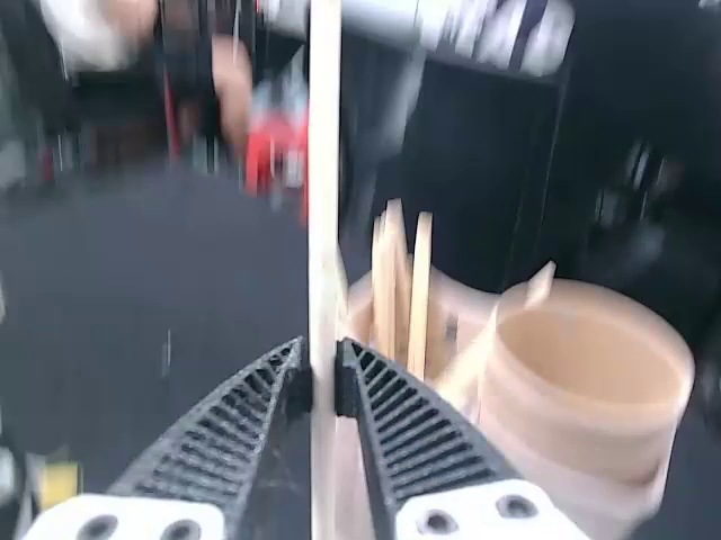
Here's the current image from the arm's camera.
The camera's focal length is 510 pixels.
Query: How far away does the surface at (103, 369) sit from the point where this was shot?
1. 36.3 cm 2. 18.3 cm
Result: 1.
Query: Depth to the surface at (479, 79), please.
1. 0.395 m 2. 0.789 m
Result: 2.
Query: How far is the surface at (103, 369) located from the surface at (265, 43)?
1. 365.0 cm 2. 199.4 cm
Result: 2.
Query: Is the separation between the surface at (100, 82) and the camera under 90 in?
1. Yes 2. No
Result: 1.
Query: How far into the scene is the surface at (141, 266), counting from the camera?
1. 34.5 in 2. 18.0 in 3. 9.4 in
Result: 2.
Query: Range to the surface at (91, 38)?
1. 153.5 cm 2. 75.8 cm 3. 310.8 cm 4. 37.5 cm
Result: 1.
